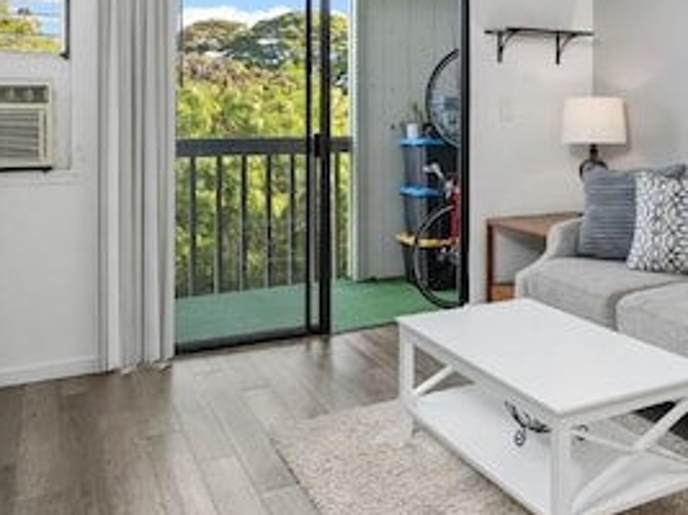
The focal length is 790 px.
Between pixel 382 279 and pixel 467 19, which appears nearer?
pixel 467 19

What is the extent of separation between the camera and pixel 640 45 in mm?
4083

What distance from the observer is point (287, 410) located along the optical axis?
3.28m

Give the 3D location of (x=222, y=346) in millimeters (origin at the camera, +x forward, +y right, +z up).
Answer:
(4139, -541, -404)

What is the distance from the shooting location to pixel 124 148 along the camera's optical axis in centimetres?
371

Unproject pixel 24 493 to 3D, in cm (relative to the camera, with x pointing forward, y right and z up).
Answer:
(275, -90, -67)

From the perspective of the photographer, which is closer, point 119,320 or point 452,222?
point 119,320

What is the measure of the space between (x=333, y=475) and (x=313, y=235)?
1.78 metres

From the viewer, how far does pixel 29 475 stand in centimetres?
288

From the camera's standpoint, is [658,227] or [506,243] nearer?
[658,227]

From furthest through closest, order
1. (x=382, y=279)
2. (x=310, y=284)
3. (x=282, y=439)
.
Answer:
(x=382, y=279)
(x=310, y=284)
(x=282, y=439)

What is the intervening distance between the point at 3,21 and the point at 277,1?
116cm

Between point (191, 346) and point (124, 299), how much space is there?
43cm

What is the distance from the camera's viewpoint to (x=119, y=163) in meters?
3.72

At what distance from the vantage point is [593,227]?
3.54 meters

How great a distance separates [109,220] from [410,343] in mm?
1665

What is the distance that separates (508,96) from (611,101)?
2.00ft

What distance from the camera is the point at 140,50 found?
12.0 ft

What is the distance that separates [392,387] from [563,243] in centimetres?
102

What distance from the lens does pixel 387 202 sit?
508cm

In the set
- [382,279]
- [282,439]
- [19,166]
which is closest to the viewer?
[282,439]

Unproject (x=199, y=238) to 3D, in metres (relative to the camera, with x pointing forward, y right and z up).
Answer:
(4.18, -0.67, 0.12)

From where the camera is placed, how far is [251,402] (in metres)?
3.39
